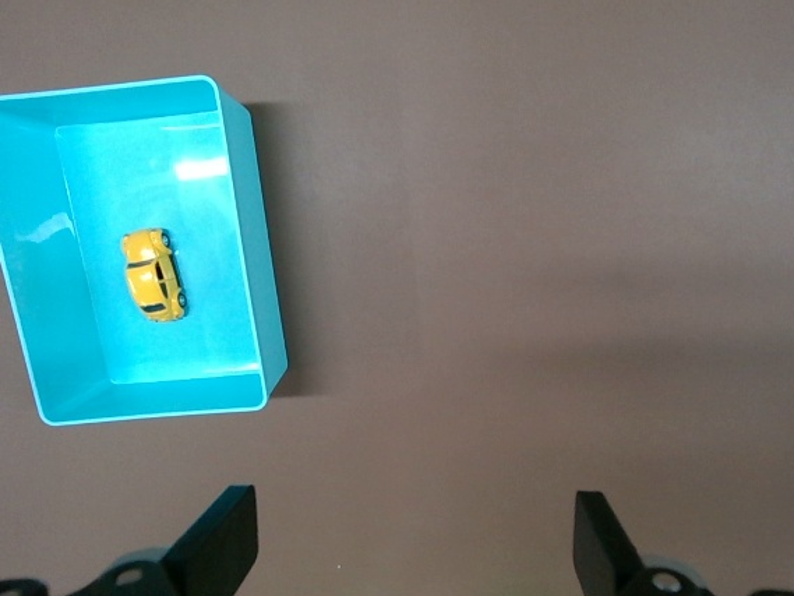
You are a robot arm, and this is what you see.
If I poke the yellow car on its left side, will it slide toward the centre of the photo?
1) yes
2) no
1

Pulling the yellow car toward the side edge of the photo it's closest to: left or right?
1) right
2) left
2

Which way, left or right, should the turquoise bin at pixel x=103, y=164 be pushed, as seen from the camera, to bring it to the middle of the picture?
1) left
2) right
2

